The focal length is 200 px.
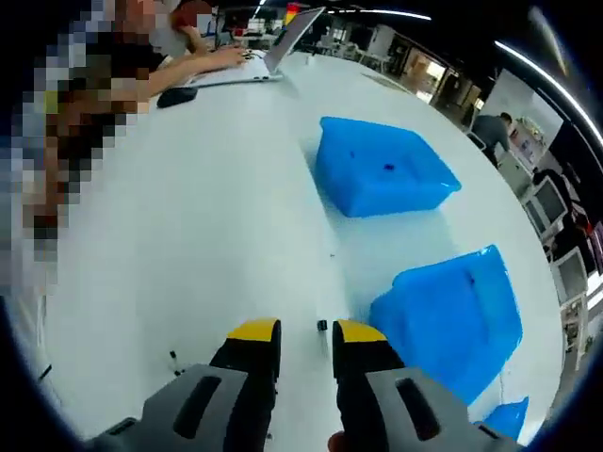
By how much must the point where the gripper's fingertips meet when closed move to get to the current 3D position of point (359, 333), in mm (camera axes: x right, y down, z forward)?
(16, -2, -40)

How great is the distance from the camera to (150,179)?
18.5 cm

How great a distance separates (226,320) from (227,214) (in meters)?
0.097

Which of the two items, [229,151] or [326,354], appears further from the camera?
[229,151]

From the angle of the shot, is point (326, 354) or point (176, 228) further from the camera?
point (176, 228)

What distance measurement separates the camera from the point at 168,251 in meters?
0.145

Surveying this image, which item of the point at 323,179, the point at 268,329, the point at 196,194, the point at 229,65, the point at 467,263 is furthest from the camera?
the point at 229,65

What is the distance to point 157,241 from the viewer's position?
148mm

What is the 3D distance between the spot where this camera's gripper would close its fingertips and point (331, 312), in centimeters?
2.1

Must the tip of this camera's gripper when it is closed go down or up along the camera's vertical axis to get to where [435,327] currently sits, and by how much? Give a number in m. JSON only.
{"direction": "down", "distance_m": 0.041}

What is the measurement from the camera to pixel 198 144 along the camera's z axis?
230 mm

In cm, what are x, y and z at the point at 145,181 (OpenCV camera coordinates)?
(-19.8, -5.7, 18.2)

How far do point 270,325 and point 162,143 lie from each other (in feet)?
0.980

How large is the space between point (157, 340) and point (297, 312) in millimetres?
117

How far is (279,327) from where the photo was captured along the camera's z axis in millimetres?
100

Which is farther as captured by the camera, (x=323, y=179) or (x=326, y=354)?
(x=323, y=179)

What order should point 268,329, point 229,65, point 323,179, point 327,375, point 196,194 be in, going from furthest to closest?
1. point 229,65
2. point 323,179
3. point 196,194
4. point 327,375
5. point 268,329

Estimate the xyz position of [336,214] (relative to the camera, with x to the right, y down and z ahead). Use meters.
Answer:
(0.031, -0.013, 0.199)

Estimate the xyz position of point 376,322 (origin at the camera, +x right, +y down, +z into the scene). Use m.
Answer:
(0.054, 0.073, 0.134)

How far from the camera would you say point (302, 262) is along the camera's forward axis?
16.4 centimetres

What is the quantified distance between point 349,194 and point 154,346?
215 mm

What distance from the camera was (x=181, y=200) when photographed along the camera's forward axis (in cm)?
17.7

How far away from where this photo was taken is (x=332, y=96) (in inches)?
15.98

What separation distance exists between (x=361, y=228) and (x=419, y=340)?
4.92 inches

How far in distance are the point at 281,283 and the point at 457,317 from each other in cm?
18.8

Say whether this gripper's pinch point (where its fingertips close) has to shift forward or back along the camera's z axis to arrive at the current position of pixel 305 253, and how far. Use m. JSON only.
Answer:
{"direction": "forward", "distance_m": 0.041}

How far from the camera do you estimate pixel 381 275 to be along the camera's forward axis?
0.551ft
